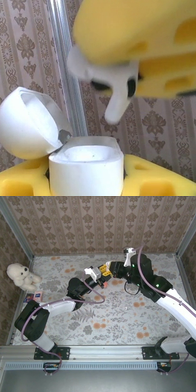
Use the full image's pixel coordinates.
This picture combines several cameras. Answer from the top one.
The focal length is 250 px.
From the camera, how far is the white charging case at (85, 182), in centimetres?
About 6.1 centimetres.

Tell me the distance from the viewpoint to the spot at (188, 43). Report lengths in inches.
About 2.4 inches.

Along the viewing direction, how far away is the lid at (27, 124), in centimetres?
About 6.1 centimetres.

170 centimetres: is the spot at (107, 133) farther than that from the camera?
Nope.

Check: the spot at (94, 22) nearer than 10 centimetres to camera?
Yep.

